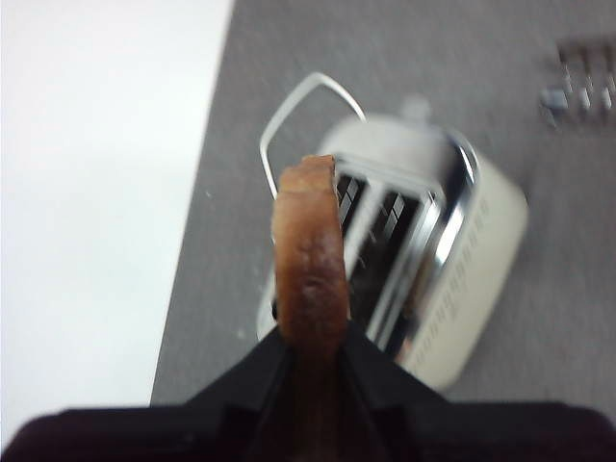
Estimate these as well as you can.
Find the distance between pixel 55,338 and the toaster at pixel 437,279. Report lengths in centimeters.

about 60.5cm

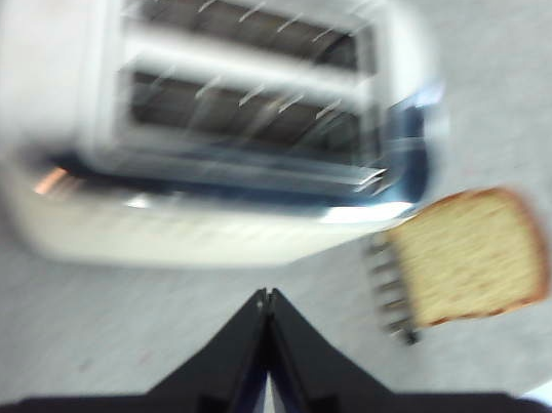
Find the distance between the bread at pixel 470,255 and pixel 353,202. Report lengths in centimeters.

about 20.3cm

